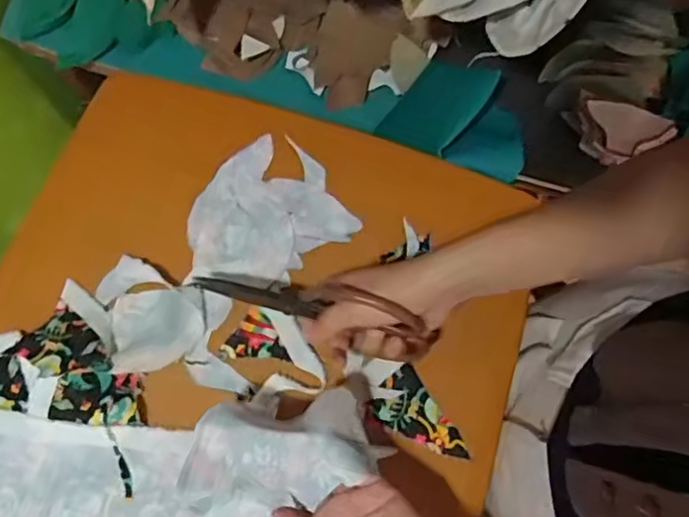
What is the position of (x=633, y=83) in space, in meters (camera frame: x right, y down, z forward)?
(0.315, -0.192, 0.685)

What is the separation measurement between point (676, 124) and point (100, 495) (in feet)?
2.24

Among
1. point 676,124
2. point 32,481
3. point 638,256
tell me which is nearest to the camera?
point 638,256

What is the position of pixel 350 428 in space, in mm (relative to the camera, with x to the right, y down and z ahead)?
(4, 123, 446)

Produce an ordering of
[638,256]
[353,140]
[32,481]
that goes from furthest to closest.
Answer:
[353,140] > [32,481] > [638,256]

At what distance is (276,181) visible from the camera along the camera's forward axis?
23.36 inches

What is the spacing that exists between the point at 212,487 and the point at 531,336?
31.4 centimetres

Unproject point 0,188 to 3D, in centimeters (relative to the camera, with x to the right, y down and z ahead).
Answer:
(-51.5, -10.5, 89.4)

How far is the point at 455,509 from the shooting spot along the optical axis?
509 mm

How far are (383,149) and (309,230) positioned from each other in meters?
0.11

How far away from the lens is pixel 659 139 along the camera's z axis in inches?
26.35

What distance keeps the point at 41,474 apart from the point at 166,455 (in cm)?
11.0

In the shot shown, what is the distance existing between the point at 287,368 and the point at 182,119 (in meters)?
0.29

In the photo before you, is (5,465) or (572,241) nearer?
(572,241)

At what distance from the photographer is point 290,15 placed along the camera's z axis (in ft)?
2.40

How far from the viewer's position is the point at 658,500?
0.27 meters

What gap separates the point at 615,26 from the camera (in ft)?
2.16

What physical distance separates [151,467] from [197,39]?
0.49m

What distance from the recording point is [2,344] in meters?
0.56

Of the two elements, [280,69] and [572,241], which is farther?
[280,69]

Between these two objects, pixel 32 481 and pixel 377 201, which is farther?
pixel 377 201

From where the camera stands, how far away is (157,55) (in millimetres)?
736

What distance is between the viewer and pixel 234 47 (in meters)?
0.72
